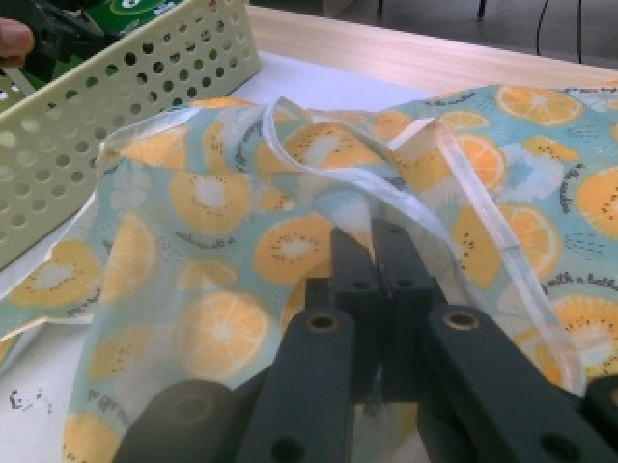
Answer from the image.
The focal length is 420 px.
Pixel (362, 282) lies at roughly 8.5 cm from the camera.
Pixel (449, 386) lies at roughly 6.3 cm from the camera.
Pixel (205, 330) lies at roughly 21.2 cm from the camera.
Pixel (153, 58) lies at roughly 29.0 cm from the camera.
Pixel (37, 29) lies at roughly 26.0 cm from the camera.
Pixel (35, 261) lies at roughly 28.1 cm from the camera.
